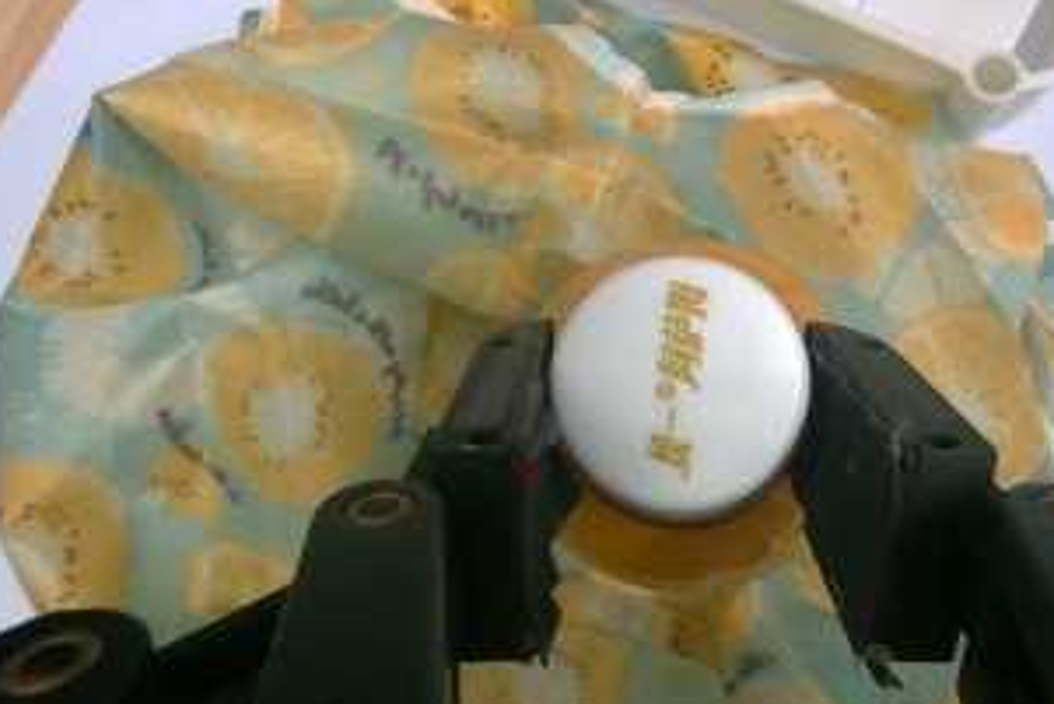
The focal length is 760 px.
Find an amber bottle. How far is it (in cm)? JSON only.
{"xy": [677, 401], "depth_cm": 9.4}
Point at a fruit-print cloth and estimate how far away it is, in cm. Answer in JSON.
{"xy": [271, 292], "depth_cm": 18.5}
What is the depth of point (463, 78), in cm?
18.2
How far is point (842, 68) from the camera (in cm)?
24.5
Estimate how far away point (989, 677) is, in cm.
7.1
